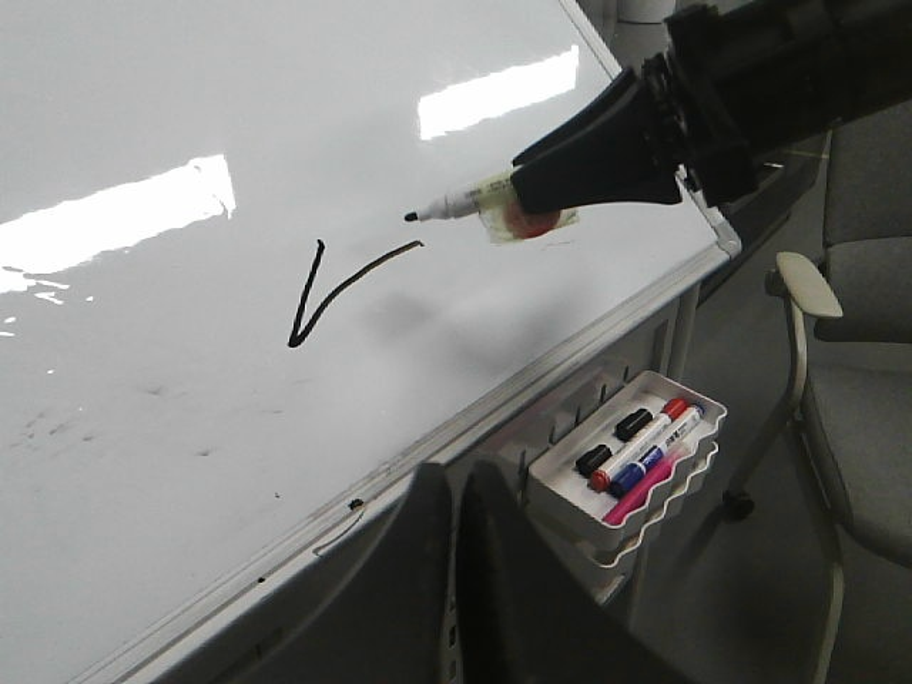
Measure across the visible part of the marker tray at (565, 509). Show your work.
True size ~ 11.2 cm
Opposite edges: (573, 430), (674, 513)
Apparent size = sqrt((674 - 573)**2 + (513 - 430)**2) = 131 px
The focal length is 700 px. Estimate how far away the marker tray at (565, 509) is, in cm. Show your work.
Distance = focal length * true size / apparent size = 700 * 11.2 / 131 = 59.8 cm
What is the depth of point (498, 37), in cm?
53.7
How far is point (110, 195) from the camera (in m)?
0.328
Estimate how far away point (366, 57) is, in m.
0.452
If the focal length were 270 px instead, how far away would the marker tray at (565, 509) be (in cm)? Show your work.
Distance = focal length * true size / apparent size = 270 * 11.2 / 131 = 23.1 cm
